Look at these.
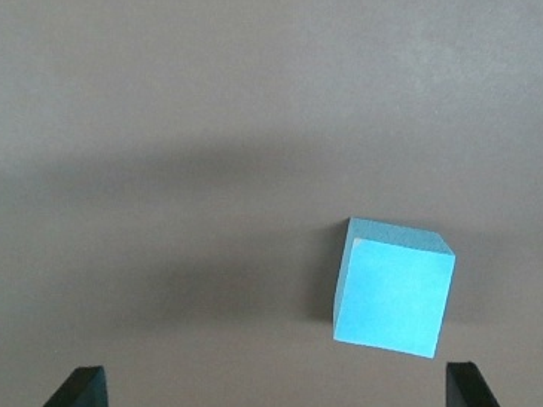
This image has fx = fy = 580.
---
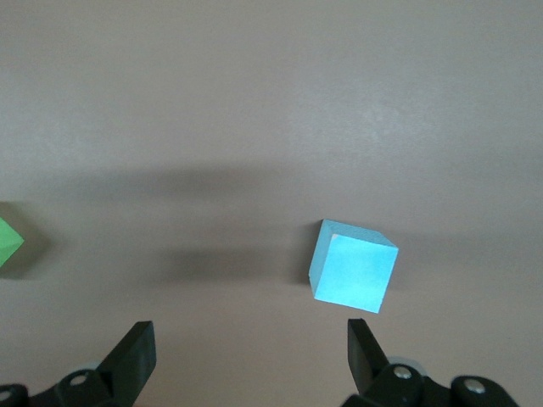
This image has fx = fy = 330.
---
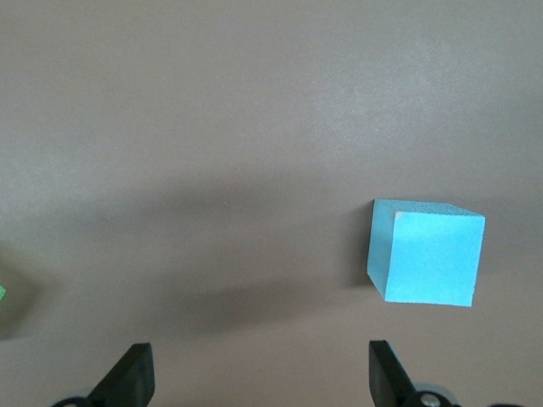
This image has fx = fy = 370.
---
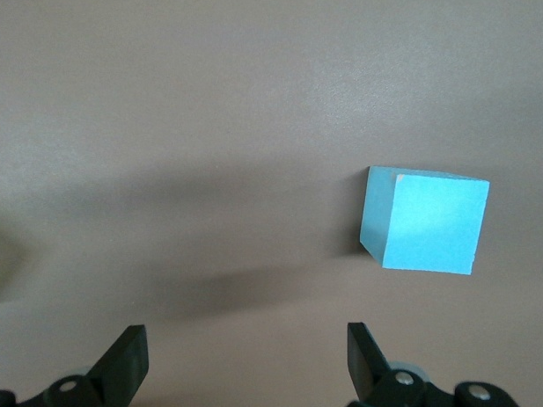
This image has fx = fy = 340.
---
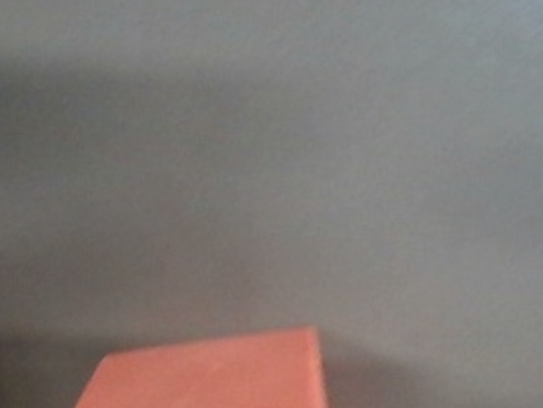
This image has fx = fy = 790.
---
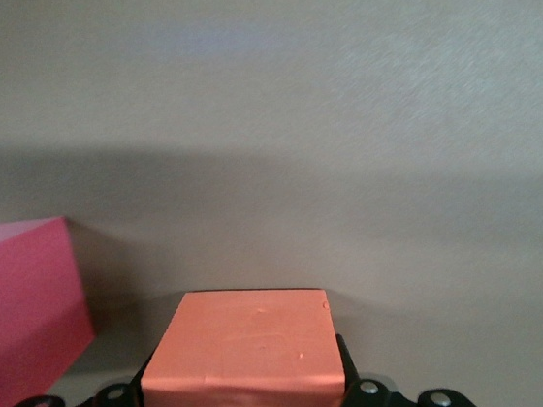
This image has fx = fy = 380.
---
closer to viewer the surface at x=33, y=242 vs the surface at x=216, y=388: The surface at x=216, y=388
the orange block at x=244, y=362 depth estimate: 113 mm
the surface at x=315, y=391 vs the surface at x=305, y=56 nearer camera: The surface at x=315, y=391
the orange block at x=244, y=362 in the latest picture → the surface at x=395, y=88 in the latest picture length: 116 mm
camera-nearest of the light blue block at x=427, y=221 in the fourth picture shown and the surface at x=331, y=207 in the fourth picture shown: The light blue block at x=427, y=221 in the fourth picture shown
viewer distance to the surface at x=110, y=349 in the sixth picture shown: 178 mm
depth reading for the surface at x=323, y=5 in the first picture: 354 mm
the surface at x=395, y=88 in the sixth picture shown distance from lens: 150 mm
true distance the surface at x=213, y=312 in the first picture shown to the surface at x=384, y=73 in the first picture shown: 195 mm
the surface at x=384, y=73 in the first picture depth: 357 mm
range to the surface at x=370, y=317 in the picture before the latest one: 226 mm
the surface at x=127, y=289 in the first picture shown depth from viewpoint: 403 mm
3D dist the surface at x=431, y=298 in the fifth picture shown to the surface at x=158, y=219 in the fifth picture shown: 80 mm
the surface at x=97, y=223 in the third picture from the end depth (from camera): 271 mm
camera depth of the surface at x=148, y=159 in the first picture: 385 mm
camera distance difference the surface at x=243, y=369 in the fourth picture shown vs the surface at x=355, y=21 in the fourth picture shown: 54 mm
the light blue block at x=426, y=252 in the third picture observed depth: 232 mm
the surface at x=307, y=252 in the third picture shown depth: 294 mm
